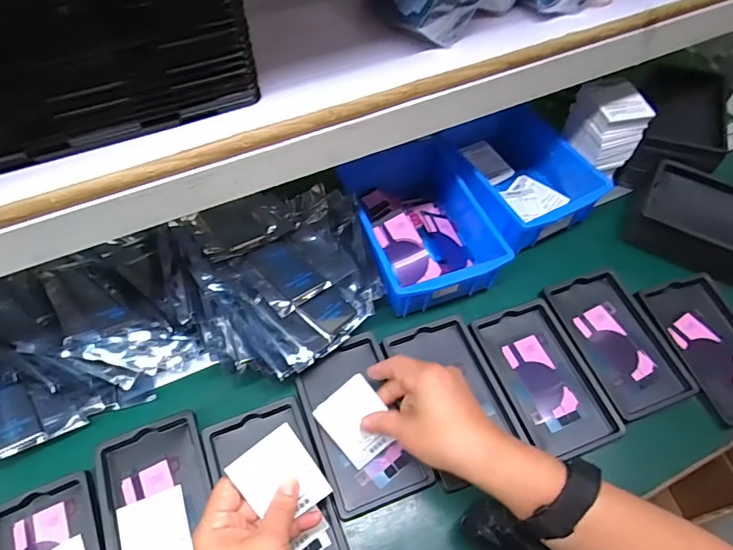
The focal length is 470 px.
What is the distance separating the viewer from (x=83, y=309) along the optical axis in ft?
1.449

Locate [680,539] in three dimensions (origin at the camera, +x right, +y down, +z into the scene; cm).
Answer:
(21.5, 18.2, 31.2)

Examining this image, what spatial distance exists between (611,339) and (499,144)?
30.3cm

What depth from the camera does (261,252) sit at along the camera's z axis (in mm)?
488

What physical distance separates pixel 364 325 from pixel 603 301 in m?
0.278

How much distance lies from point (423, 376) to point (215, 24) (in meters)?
0.286

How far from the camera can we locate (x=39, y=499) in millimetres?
410

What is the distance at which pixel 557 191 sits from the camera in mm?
604

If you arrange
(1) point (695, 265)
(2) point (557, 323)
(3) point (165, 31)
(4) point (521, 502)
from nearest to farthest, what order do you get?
(3) point (165, 31) → (4) point (521, 502) → (2) point (557, 323) → (1) point (695, 265)

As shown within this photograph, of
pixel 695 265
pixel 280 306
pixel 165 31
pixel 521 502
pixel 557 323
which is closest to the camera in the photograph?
pixel 165 31

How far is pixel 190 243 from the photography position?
48.4 cm

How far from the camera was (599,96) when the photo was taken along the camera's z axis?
0.559m

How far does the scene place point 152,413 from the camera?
453 millimetres

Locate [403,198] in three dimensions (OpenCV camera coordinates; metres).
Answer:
(0.047, -0.096, 0.608)

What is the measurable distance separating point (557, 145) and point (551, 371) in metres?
0.291

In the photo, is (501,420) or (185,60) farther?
(501,420)

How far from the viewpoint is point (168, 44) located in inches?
11.82

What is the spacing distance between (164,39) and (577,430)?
18.45 inches

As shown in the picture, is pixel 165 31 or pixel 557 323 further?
pixel 557 323

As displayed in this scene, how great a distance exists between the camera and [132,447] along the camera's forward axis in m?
0.434

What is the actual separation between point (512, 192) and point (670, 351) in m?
0.259

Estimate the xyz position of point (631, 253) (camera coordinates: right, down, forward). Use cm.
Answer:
(33.7, -2.6, 60.1)

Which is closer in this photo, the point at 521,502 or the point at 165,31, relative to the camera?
the point at 165,31
